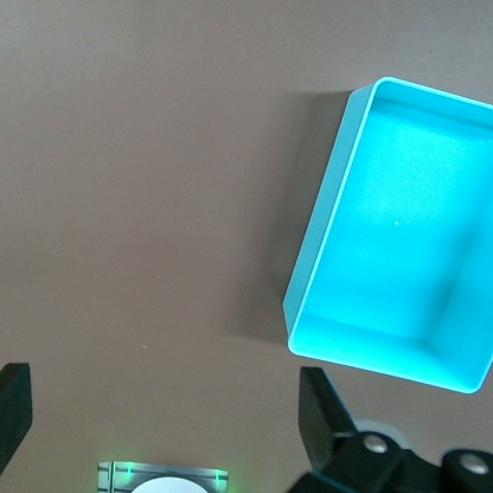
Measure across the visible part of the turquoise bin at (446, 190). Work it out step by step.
Physical span ≈ 31.6 cm
Opposite edges: (386, 374), (474, 101)
Span in pixels = √((474 - 386)² + (374 - 101)²) = 287 px
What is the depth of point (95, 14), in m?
0.538
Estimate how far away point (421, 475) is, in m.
0.100
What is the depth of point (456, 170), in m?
0.579
